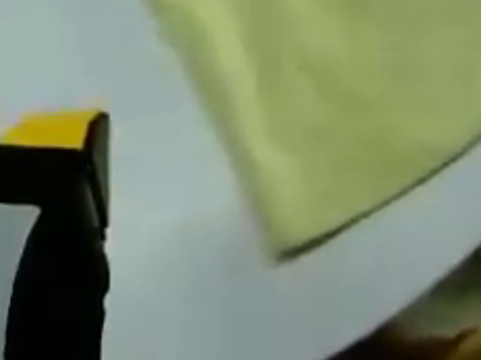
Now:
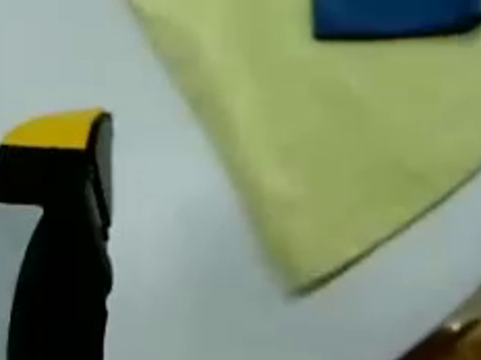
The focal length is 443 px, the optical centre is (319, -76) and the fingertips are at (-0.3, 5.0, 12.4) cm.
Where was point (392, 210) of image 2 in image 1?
[379, 183]
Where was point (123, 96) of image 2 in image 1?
[130, 81]
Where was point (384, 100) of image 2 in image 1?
[378, 87]
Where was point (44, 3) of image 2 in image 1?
out of view
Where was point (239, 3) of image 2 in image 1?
out of view
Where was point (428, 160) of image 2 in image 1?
[416, 140]
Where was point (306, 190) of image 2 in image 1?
[297, 163]
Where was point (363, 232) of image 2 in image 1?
[350, 203]
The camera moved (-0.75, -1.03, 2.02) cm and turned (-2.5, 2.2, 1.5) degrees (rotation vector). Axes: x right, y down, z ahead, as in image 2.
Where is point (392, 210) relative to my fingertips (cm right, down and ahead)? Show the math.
In image 1: (379, 183)
Lens distortion: too large to triangulate
Depth ≈ 14.6 cm
Right of the camera ≈ 2.9 cm
Down from the camera ≈ 11.3 cm
Offset = (right, down, depth) - fingertips = (2.9, 11.3, 14.6) - (-0.3, 5.0, 12.4) = (3.2, 6.3, 2.2) cm
Between the fingers? no
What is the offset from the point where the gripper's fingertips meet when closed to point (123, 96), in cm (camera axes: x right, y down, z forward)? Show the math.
In image 1: (130, 81)
Lens distortion: too large to triangulate
Depth ≈ 17.9 cm
Right of the camera ≈ -9.1 cm
Down from the camera ≈ 8.0 cm
Offset = (right, down, depth) - fingertips = (-9.1, 8.0, 17.9) - (-0.3, 5.0, 12.4) = (-8.8, 3.0, 5.5) cm
Between the fingers? no
